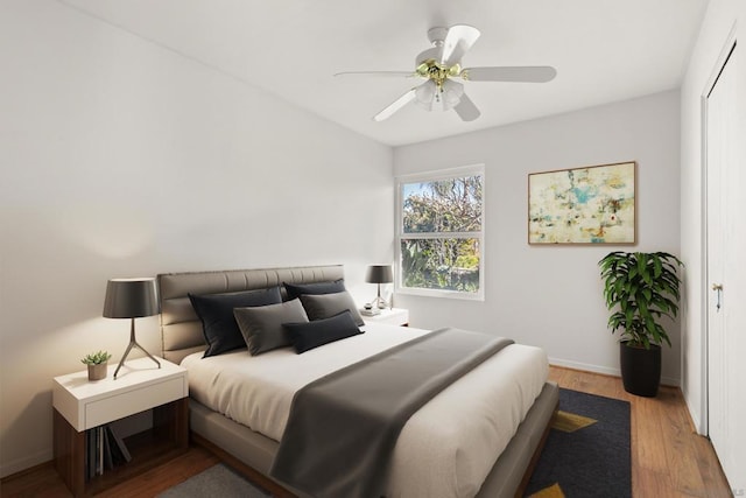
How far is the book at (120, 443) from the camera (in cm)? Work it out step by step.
Opposite edges: (107, 424), (126, 463)
Actual span ≈ 25.6 cm
Apparent span = sqrt((126 - 107)^2 + (463 - 424)^2) = 43 px
Focal length ≈ 380 px
Depth = focal length * actual span / apparent span = 380 * 25.6 / 43 = 226.2 cm
